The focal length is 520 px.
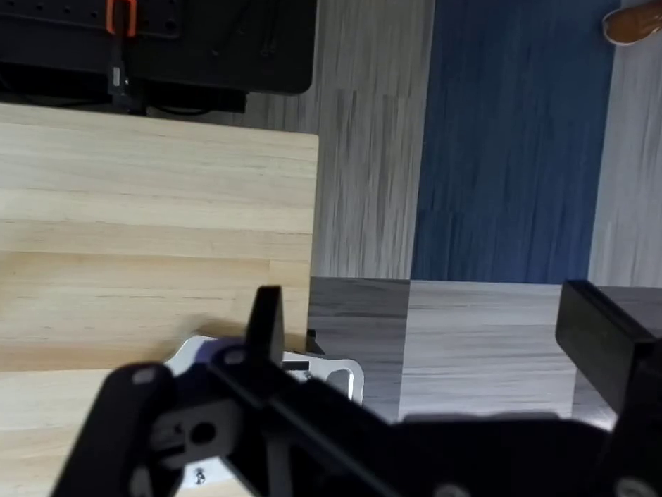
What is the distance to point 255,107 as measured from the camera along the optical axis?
138.5cm

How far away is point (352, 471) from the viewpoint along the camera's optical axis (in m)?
0.08

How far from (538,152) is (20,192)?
1.51 m

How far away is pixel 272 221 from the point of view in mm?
628

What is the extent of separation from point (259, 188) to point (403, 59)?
41.28 inches

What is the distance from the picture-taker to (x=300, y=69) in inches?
25.24

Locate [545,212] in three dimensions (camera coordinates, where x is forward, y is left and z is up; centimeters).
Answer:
(169.6, -69.8, 11.7)

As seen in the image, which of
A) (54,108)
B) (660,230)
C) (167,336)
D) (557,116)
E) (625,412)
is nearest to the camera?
(625,412)

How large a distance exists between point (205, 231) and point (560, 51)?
4.851ft

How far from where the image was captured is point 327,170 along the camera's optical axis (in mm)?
1474

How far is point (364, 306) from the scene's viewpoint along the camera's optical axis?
5.120ft

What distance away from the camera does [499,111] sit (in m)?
1.61

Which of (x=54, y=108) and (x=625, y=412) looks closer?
(x=625, y=412)

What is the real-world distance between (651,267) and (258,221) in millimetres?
1712

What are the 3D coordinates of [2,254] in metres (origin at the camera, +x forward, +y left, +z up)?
(0.547, 0.352, -0.007)

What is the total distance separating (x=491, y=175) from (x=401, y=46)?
0.48 metres

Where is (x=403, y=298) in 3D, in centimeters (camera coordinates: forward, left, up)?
(159.1, -22.1, -15.4)

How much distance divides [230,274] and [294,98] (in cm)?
90.7

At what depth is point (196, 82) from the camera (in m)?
0.61

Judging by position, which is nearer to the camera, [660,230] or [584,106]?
[584,106]

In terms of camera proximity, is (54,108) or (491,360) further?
(491,360)

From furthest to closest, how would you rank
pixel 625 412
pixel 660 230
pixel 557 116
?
pixel 660 230 → pixel 557 116 → pixel 625 412

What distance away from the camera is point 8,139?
1.758 feet
